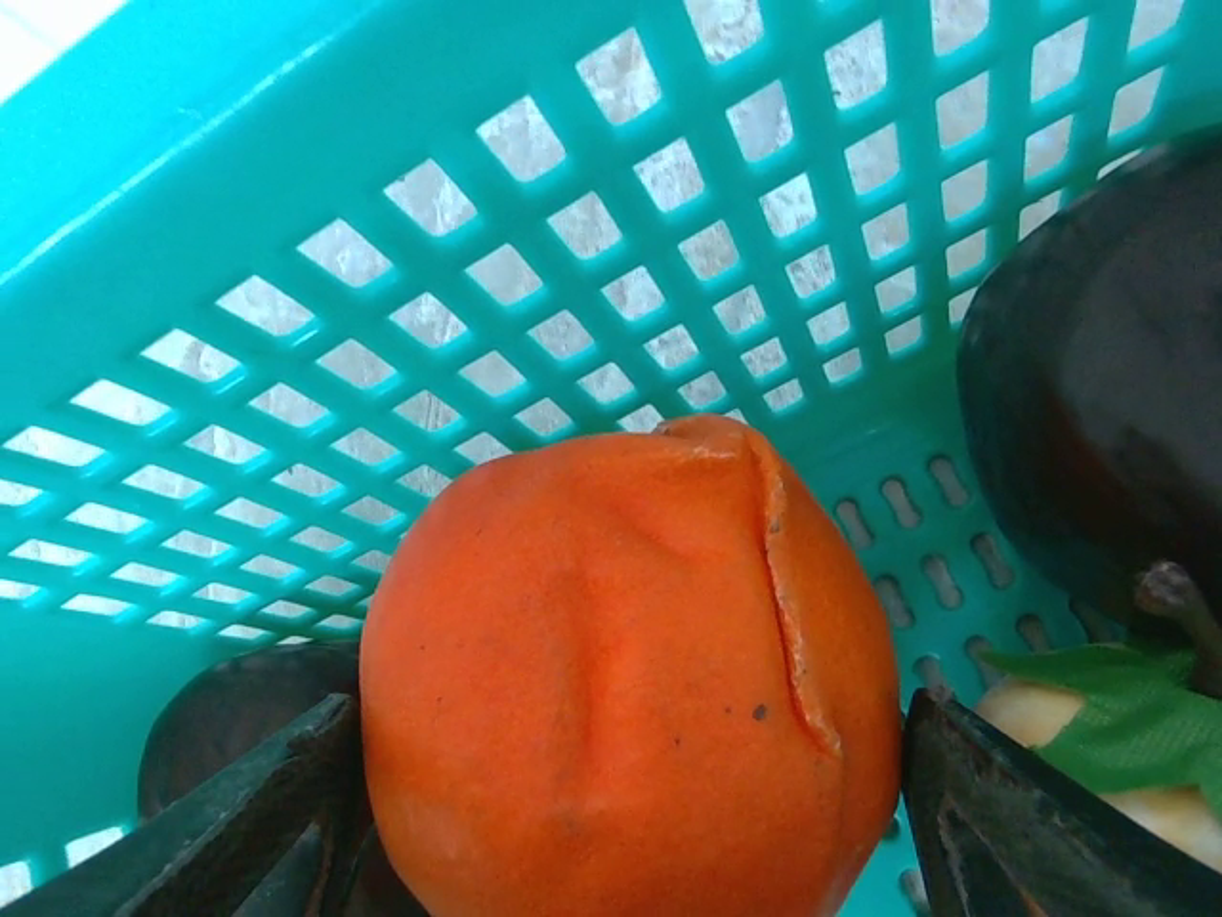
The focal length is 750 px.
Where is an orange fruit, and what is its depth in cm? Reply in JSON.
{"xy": [631, 688], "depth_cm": 8.0}
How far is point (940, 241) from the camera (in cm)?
11.2
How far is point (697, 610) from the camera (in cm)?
8.3
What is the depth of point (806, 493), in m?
0.096
